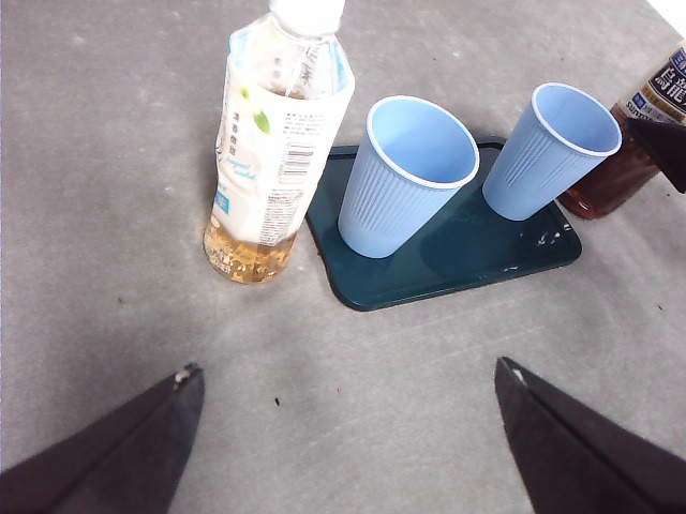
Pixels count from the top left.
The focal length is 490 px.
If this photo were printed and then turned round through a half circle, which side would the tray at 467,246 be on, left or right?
Left
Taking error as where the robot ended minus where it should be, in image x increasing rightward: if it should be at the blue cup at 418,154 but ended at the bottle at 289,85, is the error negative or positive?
Negative
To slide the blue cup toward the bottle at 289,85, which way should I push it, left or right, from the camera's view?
Left
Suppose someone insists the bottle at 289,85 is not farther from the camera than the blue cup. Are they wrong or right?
Right
